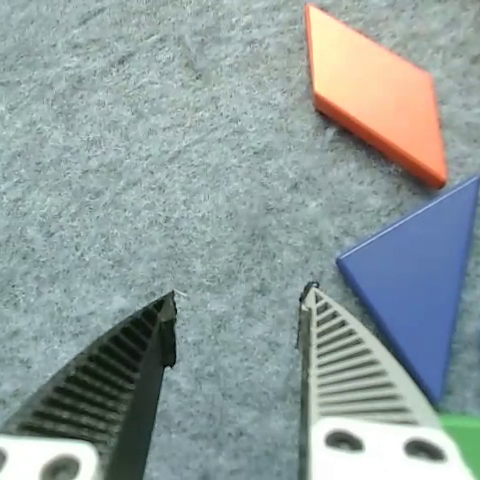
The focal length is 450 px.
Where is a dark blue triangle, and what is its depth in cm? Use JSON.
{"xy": [406, 272], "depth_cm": 12.8}
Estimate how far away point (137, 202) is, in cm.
16.3
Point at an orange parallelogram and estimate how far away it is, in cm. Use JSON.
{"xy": [371, 90], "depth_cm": 14.0}
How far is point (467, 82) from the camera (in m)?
0.143
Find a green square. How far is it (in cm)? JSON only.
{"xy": [473, 434], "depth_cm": 11.6}
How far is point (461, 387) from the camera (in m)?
0.128
